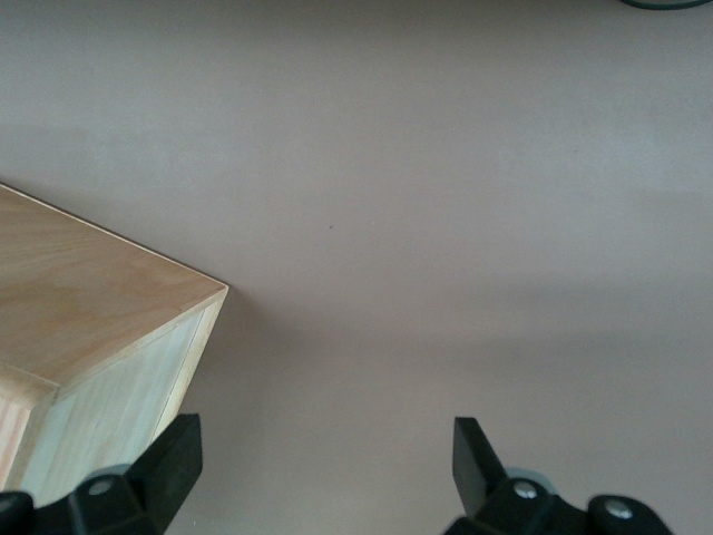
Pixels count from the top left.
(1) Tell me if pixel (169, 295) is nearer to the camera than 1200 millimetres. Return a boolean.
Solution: True
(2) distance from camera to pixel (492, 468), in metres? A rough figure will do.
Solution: 0.11 metres
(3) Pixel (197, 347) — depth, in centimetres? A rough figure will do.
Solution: 62 centimetres
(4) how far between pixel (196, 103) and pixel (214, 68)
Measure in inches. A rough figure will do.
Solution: 2 inches
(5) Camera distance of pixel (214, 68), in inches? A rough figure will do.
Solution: 21 inches
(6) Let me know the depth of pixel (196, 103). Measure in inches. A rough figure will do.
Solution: 21 inches
